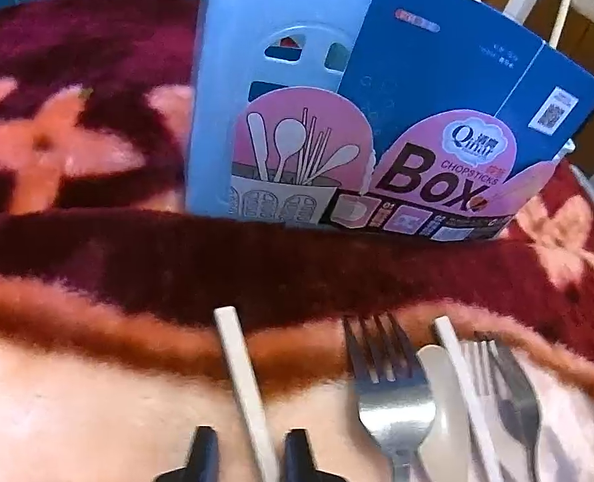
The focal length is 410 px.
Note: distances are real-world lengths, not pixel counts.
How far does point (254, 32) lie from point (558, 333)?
0.208 meters

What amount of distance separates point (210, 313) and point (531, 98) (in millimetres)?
152

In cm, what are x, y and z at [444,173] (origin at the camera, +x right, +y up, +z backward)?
(6.1, 3.0, -16.4)

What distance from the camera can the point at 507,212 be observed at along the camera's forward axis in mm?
206

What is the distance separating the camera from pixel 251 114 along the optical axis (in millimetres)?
140

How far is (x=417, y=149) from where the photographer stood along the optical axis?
6.03 inches

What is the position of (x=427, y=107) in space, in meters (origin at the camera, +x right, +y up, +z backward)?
(0.047, 0.050, -0.140)

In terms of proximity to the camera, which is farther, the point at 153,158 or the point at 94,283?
the point at 153,158

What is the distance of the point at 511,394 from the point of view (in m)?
0.154

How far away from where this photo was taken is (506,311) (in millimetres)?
189

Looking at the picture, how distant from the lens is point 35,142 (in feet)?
0.594

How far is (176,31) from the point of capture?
0.973 ft

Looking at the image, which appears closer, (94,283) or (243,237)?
(94,283)

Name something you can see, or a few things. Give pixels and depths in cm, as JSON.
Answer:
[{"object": "blue card sleeve", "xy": [451, 84], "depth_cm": 13.3}, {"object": "blanket", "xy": [11, 464], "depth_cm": 8.8}, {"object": "light blue box", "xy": [258, 44], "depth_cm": 12.4}, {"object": "beige spoon", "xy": [441, 424], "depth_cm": 13.2}, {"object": "steel fork", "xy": [388, 391], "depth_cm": 12.8}, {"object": "pale chopstick", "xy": [245, 384], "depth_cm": 12.3}]

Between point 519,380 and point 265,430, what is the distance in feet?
0.394

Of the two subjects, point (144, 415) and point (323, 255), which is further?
point (323, 255)

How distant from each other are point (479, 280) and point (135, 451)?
0.577ft

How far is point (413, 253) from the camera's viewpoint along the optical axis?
193 millimetres
